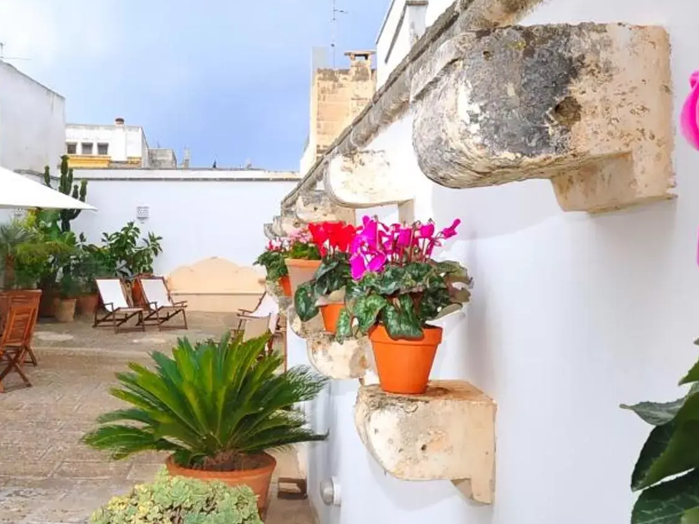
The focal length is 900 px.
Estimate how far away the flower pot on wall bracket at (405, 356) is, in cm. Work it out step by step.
Edge pixels: (367, 338), (442, 338)
Physical size ≈ 14.3 cm
Apparent size = 442 - 367 = 75 px
Depth = focal length × physical size / apparent size = 900 × 14.3 / 75 = 171.6 cm
